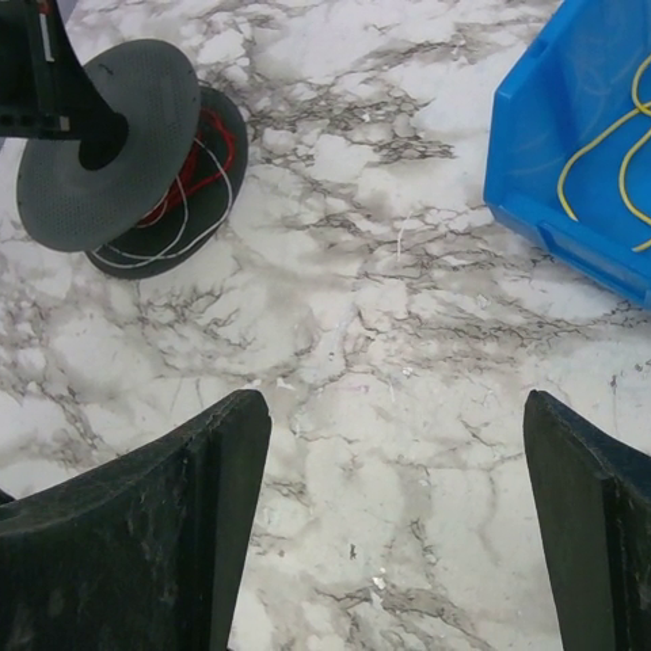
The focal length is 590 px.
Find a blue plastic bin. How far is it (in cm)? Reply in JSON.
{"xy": [564, 88], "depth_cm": 33.0}
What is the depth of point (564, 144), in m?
0.37
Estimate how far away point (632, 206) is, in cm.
36.7
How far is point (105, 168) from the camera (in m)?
0.48
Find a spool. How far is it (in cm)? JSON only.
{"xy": [86, 206], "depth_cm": 47.0}
